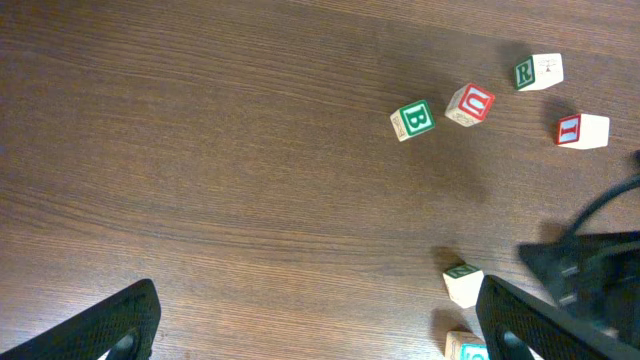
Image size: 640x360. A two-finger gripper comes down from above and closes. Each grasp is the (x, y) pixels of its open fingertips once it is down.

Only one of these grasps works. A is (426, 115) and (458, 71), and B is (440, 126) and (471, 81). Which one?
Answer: B

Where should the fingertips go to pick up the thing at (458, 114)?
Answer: [[447, 139], [479, 78]]

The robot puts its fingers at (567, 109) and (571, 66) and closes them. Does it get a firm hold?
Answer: No

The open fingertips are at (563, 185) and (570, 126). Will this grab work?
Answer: No

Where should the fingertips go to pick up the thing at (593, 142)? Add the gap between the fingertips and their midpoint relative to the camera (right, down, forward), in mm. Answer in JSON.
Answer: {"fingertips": [[571, 155], [578, 112]], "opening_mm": 49, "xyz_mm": [279, -51, 352]}

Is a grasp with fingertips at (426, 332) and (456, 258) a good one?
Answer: No

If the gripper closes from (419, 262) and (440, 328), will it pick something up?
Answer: No

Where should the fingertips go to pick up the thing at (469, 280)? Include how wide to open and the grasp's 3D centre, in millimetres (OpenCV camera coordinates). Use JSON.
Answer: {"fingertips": [[444, 319], [470, 244]], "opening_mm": 82, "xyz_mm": [143, 105, 338]}

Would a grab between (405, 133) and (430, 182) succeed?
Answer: No

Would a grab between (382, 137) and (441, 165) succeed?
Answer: No

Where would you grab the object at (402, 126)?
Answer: [[408, 157], [409, 90]]

